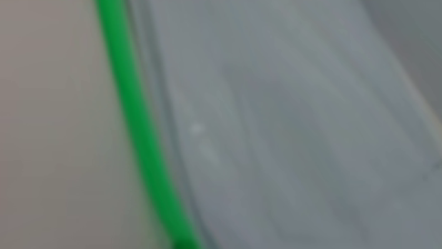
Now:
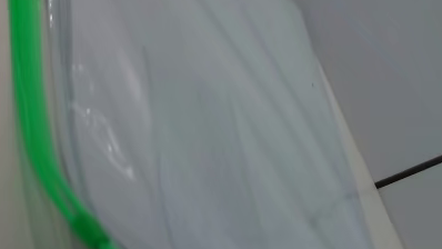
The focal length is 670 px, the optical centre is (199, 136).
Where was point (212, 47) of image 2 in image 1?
[283, 49]
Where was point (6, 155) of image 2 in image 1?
[130, 174]
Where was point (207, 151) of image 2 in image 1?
[294, 144]
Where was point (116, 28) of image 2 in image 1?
[197, 50]
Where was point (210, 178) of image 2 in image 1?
[302, 167]
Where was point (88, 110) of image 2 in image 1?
[187, 126]
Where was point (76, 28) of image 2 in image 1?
[164, 57]
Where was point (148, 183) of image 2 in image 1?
[248, 180]
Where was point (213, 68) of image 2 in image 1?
[287, 68]
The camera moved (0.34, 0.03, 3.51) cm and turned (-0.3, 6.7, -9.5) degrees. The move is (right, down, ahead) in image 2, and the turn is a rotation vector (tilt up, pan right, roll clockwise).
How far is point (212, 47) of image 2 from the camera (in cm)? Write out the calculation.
Match in image 1: (283, 49)
Lens distortion: small
With the camera's turn undone = (283, 49) rotated by (0.3, -6.7, 9.5) degrees = (218, 55)
Disparity in y = 55 - 47 = 8 px, too small to triangulate
Estimated depth ~ 33.5 cm
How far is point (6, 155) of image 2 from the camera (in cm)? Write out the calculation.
Match in image 1: (130, 174)
Lens distortion: small
With the camera's turn undone = (130, 174) rotated by (0.3, -6.7, 9.5) degrees = (45, 152)
Disparity in x = 45 - 6 = 39 px
Pixels from centre = 45 - 199 = -154 px
Depth = (focal length * move right - pixels from centre * move ahead) / disparity = (670 * 0.34 - (-154) * 3.51) / 39 = (227.8 - (-540.54)) / 39 = 768.34 / 39 = 19.7 cm
